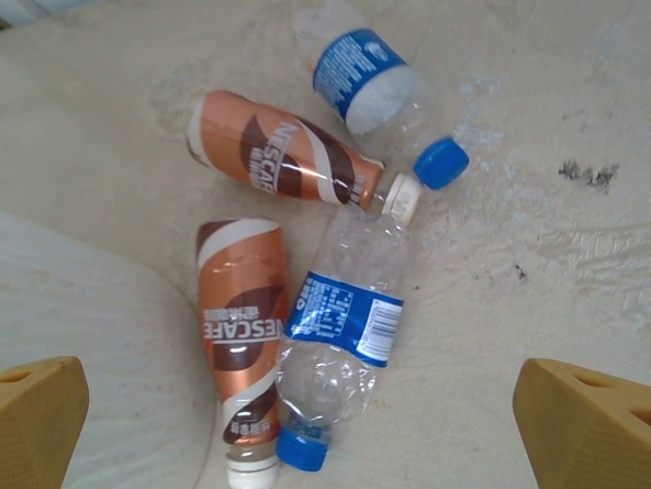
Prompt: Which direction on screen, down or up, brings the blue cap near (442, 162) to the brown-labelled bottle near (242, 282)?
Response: down

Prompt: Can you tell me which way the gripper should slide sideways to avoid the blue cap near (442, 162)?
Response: left

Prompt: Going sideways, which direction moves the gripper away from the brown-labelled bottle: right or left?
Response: right

